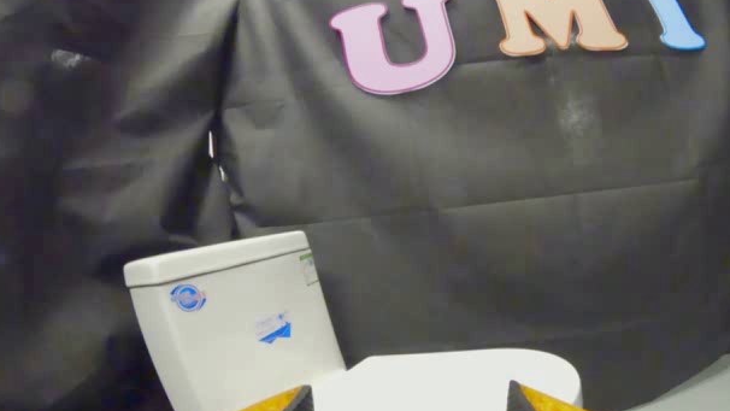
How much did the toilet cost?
I can't tell the toilet's price from this photo.

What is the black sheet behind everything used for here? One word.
Backdrop

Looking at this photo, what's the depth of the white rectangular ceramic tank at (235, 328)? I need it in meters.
0.524

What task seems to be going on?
Possibly approaching or handling a toilet

